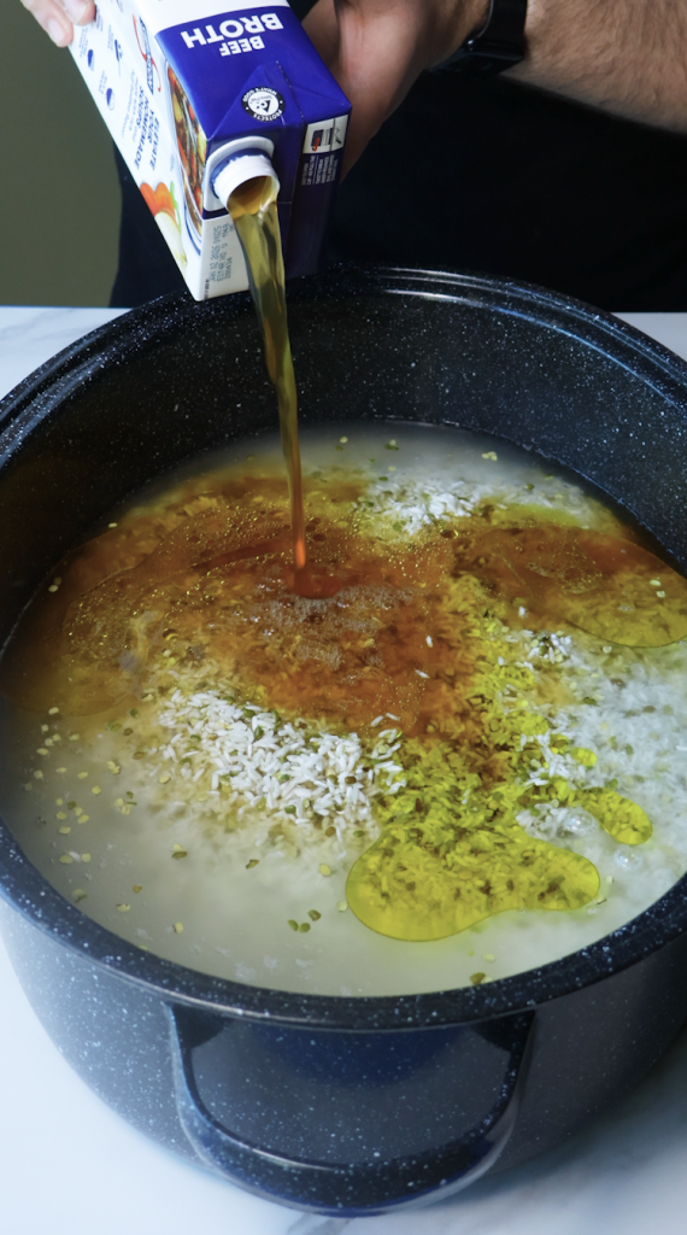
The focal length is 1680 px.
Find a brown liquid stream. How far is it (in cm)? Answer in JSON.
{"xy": [275, 340], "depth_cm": 83.4}
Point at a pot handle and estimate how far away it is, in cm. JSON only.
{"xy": [362, 1175], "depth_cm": 65.2}
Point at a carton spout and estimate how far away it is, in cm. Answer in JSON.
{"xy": [246, 177], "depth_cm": 72.4}
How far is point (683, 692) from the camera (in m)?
0.839
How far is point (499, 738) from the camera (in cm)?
80.7
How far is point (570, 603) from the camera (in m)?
0.884
